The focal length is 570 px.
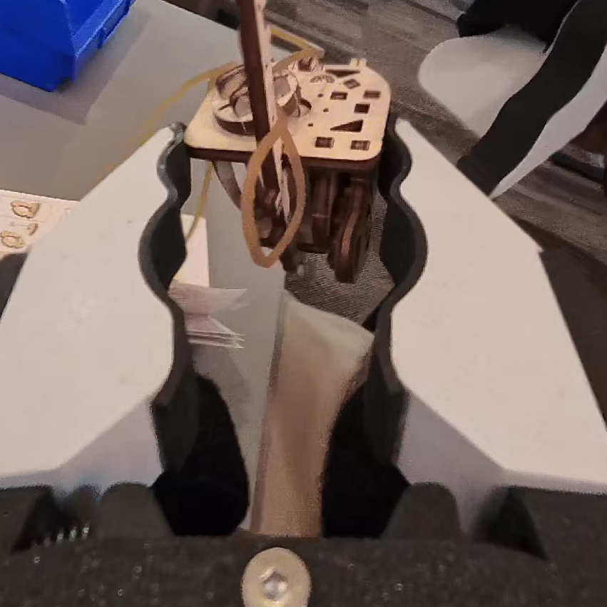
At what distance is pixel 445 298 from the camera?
0.286ft

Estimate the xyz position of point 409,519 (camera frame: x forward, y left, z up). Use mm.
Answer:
(65, -10, -20)

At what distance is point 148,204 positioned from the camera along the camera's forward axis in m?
0.102

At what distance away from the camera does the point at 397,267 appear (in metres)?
0.110

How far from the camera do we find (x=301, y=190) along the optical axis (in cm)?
11.8

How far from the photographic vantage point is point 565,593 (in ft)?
0.186

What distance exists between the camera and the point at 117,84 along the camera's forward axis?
1.688 feet

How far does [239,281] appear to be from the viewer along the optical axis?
0.451 metres

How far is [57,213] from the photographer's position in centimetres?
41.3

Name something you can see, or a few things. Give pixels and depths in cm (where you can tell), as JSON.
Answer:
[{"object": "folded booklet", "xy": [16, 230]}, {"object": "wooden model", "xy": [342, 111], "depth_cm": 12.3}, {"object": "rubber band", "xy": [271, 200]}]
